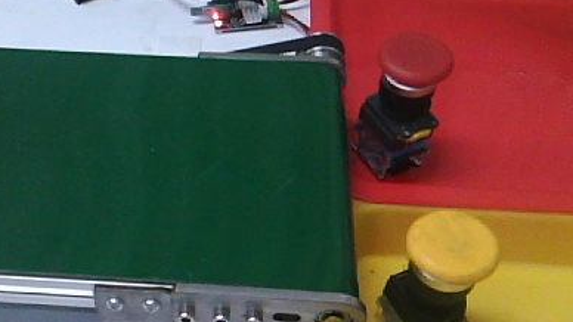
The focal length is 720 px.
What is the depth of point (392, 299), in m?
0.347
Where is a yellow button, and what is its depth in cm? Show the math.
Location: (449, 244)
Edges: (431, 213), (473, 283)
Apparent size = √((473 − 431)² + (283 − 213)²) = 82 px
Real size ≈ 3.5 cm
Distance from the camera = focal length × real size / apparent size = 720 × 3.5 / 82 = 30.7 cm
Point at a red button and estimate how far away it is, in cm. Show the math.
Location: (412, 59)
Edges: (378, 60), (452, 60)
Apparent size = 452 − 378 = 74 px
Real size ≈ 3.7 cm
Distance from the camera = focal length × real size / apparent size = 720 × 3.7 / 74 = 36.0 cm
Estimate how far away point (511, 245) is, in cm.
38.8
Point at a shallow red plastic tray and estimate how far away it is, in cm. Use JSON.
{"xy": [551, 108], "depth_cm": 46.2}
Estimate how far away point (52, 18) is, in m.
0.531
